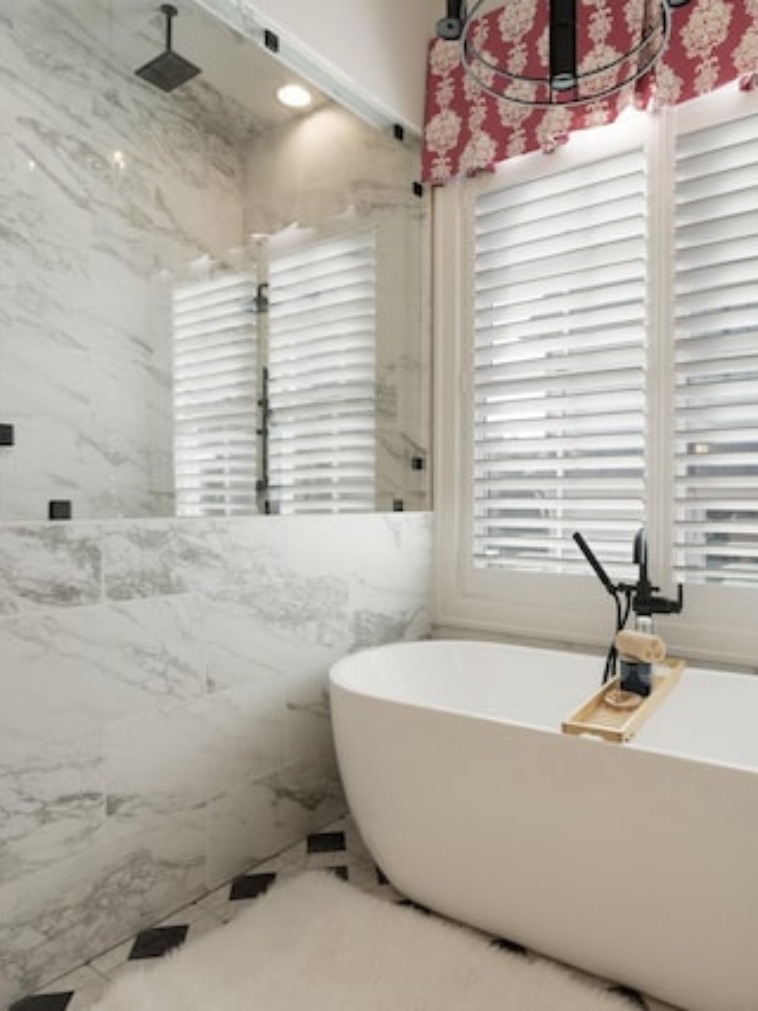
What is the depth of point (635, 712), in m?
1.797
